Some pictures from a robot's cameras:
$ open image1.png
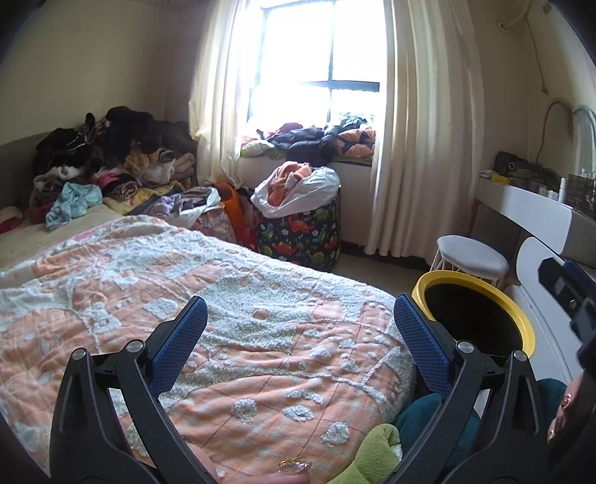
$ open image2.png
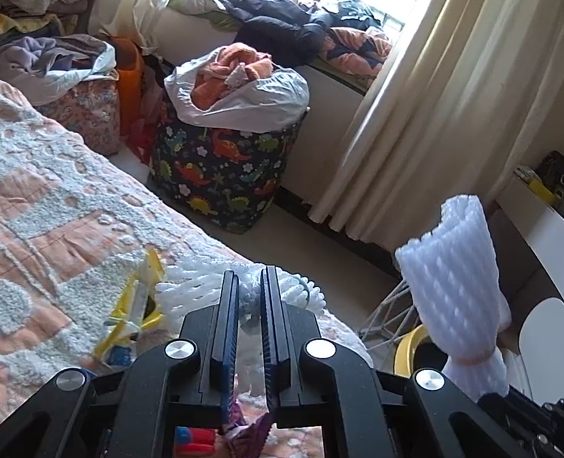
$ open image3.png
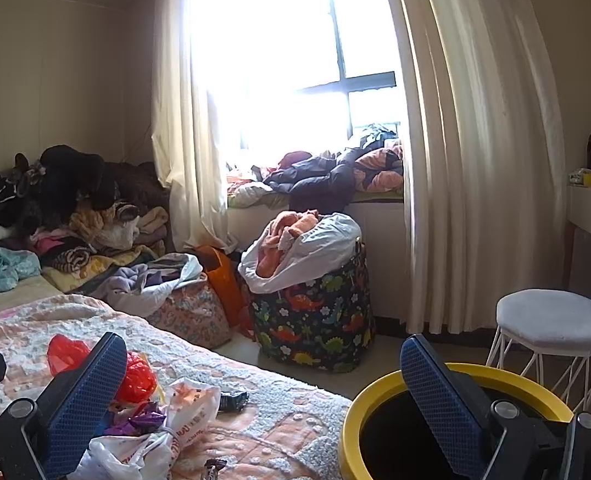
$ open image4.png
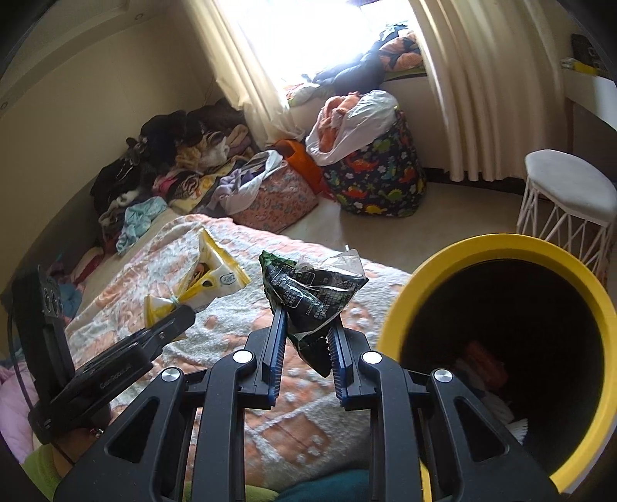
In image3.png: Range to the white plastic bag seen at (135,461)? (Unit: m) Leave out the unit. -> 0.21
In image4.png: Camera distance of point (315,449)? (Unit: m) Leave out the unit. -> 0.16
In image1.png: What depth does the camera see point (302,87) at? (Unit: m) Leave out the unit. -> 2.01
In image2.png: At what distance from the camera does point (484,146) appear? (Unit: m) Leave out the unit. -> 1.14
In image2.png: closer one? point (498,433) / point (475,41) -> point (498,433)
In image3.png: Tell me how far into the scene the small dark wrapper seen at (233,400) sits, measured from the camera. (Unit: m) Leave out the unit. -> 0.37
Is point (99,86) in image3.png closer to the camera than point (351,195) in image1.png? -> no
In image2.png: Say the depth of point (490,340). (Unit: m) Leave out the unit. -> 0.15
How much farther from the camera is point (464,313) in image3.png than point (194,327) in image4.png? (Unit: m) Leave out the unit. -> 0.93
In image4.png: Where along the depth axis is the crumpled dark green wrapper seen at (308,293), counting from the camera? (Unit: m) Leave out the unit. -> 0.11
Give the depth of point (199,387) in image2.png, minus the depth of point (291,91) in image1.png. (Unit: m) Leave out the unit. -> -1.99
